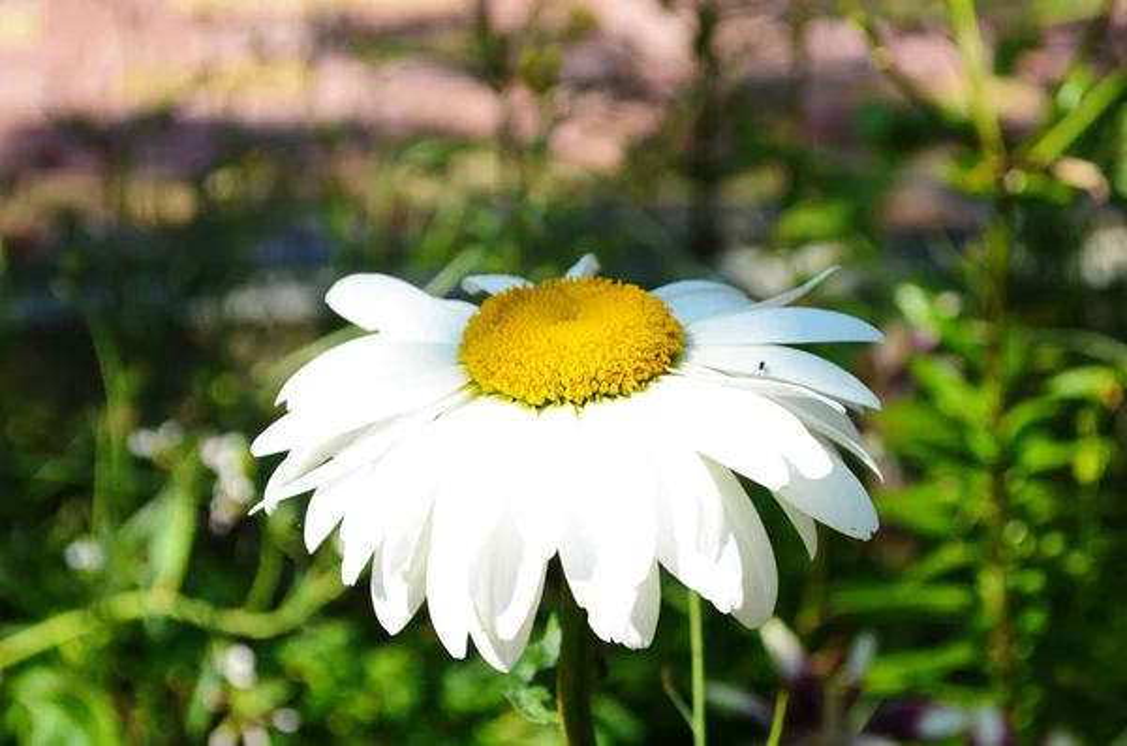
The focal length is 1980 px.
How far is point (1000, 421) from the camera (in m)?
0.367
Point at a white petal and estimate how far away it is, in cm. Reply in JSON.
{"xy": [463, 517], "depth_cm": 21.9}
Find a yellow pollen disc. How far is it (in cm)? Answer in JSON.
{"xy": [570, 341], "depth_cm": 23.6}
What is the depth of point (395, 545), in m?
0.221
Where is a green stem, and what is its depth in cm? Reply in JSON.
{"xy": [998, 463], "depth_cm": 36.3}
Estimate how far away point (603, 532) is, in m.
0.215
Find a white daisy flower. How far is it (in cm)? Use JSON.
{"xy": [568, 448], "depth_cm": 22.5}
